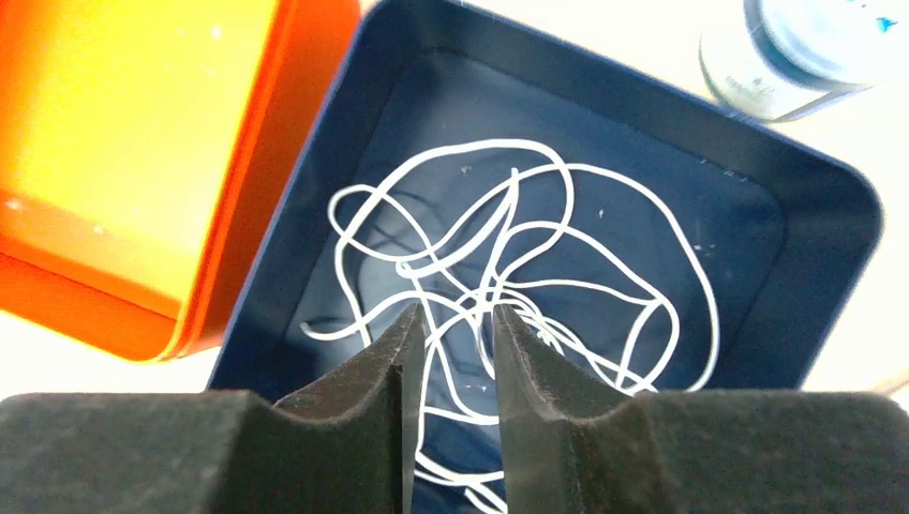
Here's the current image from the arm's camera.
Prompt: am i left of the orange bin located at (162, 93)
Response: no

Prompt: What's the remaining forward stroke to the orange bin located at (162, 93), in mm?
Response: 127 mm

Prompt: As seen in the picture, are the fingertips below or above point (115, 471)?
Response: above

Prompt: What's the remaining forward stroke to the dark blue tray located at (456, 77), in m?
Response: 0.115 m

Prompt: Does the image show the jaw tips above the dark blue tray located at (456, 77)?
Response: no

